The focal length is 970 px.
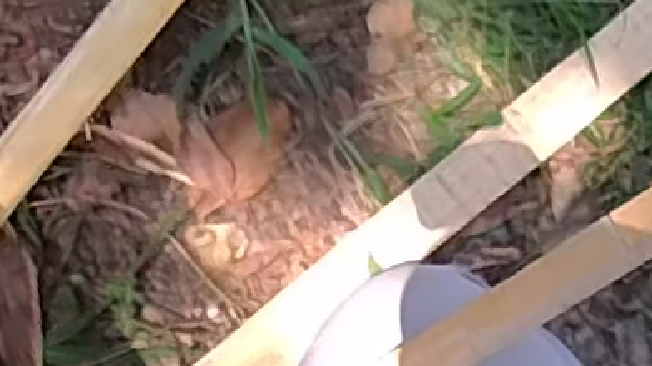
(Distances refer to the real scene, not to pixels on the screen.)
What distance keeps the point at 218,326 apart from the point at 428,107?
23.0cm

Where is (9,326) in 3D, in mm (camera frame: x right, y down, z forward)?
(-212, 97, 677)

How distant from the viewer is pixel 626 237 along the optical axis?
497mm

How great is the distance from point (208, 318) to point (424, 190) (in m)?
0.182

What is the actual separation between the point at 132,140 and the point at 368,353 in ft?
0.797

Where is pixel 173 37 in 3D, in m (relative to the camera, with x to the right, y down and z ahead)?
(-0.108, -0.105, 0.718)

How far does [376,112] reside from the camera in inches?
29.16

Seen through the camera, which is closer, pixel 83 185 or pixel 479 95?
pixel 83 185

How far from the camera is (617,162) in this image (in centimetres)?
77.9

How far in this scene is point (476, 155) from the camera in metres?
0.740

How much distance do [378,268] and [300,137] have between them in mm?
116

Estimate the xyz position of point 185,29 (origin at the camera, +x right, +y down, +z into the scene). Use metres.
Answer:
(-0.100, -0.111, 0.718)

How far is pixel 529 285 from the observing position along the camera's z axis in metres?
0.513

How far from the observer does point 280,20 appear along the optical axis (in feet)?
2.408

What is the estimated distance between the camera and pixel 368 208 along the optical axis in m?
0.734

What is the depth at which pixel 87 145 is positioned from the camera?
2.279ft

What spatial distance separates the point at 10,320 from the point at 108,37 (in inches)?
8.05

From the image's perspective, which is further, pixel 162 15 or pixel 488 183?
pixel 488 183

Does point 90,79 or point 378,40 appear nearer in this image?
point 90,79

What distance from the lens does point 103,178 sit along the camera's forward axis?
0.701 meters

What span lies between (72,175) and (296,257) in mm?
166
